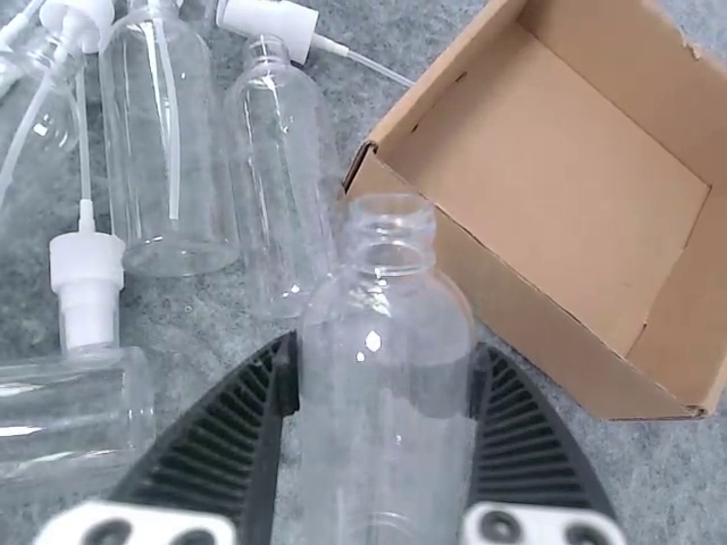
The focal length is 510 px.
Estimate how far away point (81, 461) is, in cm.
17.7
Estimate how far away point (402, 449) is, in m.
0.13
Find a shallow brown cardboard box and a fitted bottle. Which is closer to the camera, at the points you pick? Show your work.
Shallow brown cardboard box: at (561, 135), depth: about 27.7 cm
Fitted bottle: at (167, 147), depth: about 20.8 cm
Compare the depths: 20.8 < 27.7
Answer: fitted bottle
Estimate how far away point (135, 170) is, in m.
0.20
